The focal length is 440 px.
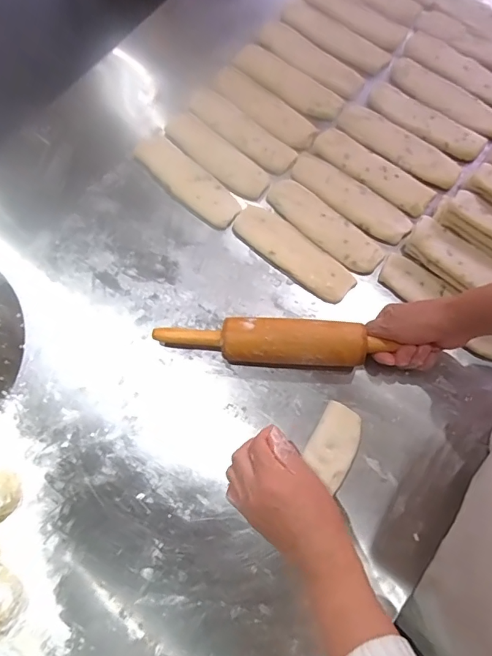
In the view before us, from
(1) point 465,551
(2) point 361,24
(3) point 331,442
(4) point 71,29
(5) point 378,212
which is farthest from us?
(4) point 71,29

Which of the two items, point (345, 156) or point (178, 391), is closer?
point (178, 391)

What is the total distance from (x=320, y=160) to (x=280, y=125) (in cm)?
8.4

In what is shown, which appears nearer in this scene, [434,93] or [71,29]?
[434,93]

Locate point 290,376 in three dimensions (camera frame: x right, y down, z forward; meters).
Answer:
(0.057, 0.062, 0.551)

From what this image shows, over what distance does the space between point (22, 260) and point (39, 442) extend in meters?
0.255

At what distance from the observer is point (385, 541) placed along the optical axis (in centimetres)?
49.0

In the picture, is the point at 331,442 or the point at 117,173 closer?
the point at 331,442

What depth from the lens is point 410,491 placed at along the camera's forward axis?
1.656 ft

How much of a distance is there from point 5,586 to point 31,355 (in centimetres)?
26.5

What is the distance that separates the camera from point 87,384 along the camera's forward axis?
0.556 metres

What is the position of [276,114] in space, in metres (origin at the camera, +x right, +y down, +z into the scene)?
(0.046, -0.323, 0.661)

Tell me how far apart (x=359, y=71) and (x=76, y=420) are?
2.176ft

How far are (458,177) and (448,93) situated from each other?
142 mm

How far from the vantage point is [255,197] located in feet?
2.059

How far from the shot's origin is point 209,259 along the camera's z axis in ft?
1.969

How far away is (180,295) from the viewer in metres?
0.583

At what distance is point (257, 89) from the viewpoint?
67.4 centimetres

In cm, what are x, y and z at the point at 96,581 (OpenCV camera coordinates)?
(-16.8, 28.5, 48.7)

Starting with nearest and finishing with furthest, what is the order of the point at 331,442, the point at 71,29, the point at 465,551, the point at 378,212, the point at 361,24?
the point at 465,551 → the point at 331,442 → the point at 378,212 → the point at 361,24 → the point at 71,29

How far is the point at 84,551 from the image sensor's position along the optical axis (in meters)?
0.496

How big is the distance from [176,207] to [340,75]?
1.097 feet

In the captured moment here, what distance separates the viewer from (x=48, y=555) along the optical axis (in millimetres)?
493
